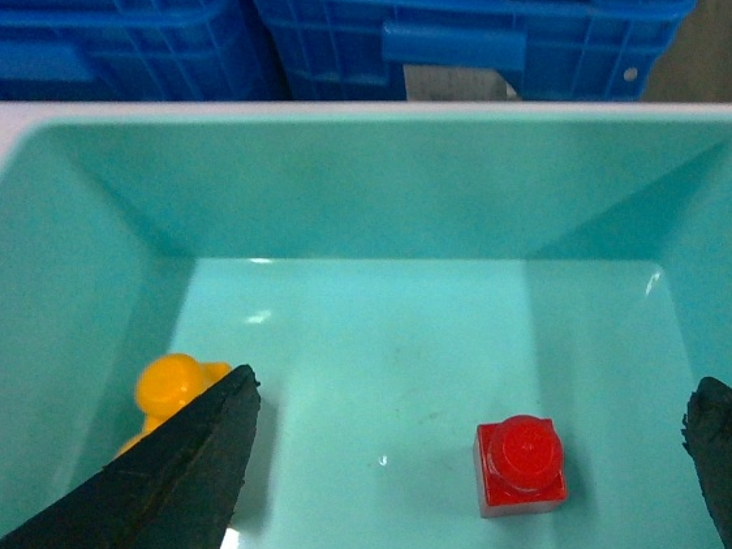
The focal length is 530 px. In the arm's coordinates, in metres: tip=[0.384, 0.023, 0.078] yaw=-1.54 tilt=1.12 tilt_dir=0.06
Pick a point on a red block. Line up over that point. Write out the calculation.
Red block: pixel (521, 466)
Spot straight below the gripper: (461, 516)
Gap right in the image ~ 0.020 m
Gap up in the image ~ 0.008 m
Image right, in the arm's axes = (cos(yaw), sin(yaw)) = (cos(-1.54), sin(-1.54)) = (0.031, -1.000)
Image up, in the arm's axes = (-sin(yaw), cos(yaw)) = (1.000, 0.031)
Move = gap right * image right + gap up * image up = 0.020 * (0.031, -1.000) + 0.008 * (1.000, 0.031) = (0.009, -0.020) m
Target = tip + move = (0.384, 0.023) + (0.009, -0.020) = (0.393, 0.003) m
Length of the move = sqrt(0.009**2 + (-0.020)**2) = 0.022 m
Lined up before the move (within 0.02 m)? 0.022 >= 0.02, so no
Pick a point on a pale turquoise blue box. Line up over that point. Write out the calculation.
Pale turquoise blue box: pixel (392, 192)
Spot straight below the gripper: (461, 516)
Gap right in the image ~ -0.031 m
Gap up in the image ~ 0.132 m
Image right, in the arm's axes = (cos(yaw), sin(yaw)) = (cos(-1.54), sin(-1.54)) = (0.031, -1.000)
Image up, in the arm's axes = (-sin(yaw), cos(yaw)) = (1.000, 0.031)
Move = gap right * image right + gap up * image up = -0.031 * (0.031, -1.000) + 0.132 * (1.000, 0.031) = (0.131, 0.035) m
Target = tip + move = (0.384, 0.023) + (0.131, 0.035) = (0.515, 0.058) m
Length of the move = sqrt(0.131**2 + 0.035**2) = 0.136 m
Lined up before the move (within 0.02 m)? 0.136 >= 0.02, so no
